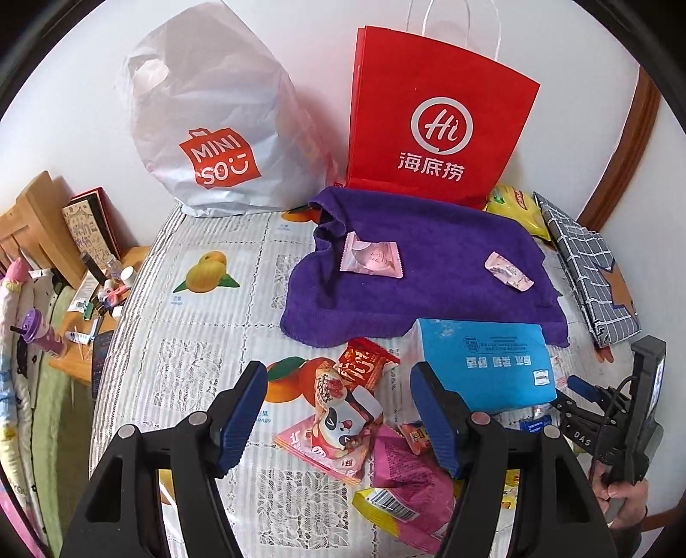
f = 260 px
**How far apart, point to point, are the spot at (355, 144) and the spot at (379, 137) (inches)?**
Around 1.3 inches.

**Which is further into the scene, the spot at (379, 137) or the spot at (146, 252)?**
The spot at (146, 252).

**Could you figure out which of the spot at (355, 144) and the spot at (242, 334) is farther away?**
The spot at (355, 144).

